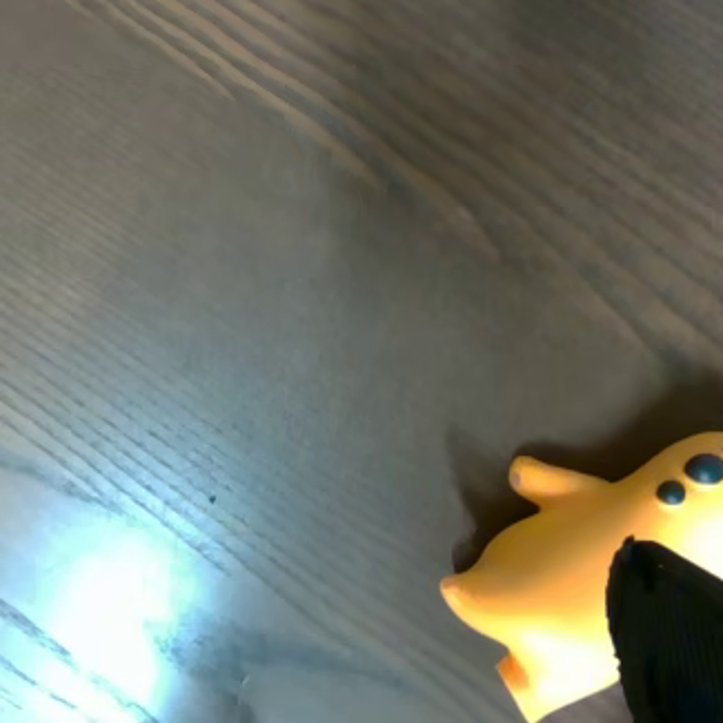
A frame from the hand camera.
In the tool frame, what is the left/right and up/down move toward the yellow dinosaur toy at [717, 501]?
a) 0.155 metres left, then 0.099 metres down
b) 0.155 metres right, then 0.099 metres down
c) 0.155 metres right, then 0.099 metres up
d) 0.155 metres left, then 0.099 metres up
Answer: b
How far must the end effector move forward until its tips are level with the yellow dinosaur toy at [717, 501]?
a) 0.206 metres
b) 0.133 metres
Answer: b
